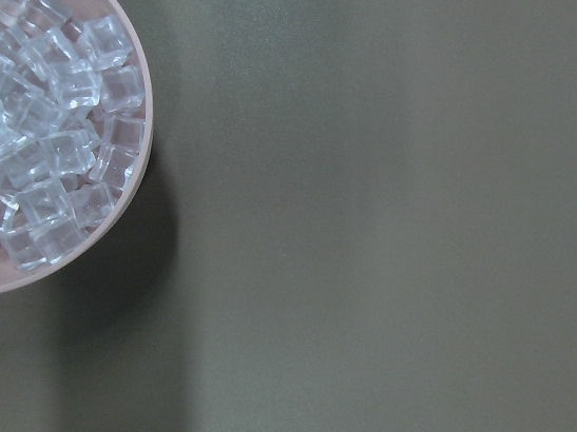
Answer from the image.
Camera-to-spot at (512, 114) range (inches)?
Answer: 14.8 inches
Camera-to-spot at (82, 185) range (inches)?
Answer: 11.8 inches
Camera-to-spot at (364, 190) range (inches)?
Answer: 14.4 inches
